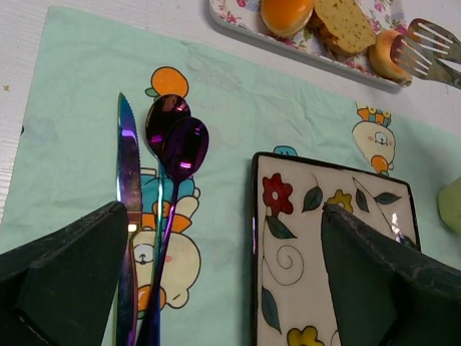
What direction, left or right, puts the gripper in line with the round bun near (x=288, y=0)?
Right.
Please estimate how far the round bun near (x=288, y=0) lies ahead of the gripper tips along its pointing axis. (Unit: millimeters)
305 mm.
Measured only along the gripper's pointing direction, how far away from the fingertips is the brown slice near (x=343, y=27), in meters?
0.336 m.
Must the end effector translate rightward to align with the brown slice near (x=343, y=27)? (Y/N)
Y.
